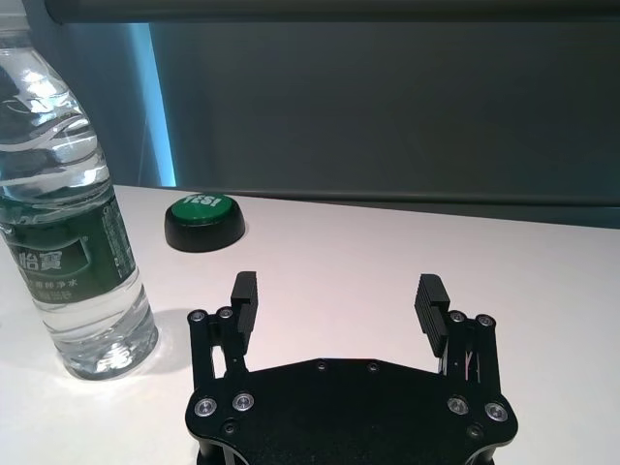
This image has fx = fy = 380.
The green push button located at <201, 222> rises 4.0 cm from the work surface.
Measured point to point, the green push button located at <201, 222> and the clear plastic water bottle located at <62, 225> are 17.3 cm apart.
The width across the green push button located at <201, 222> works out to 7.9 cm.
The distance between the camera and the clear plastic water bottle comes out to 20.4 cm.
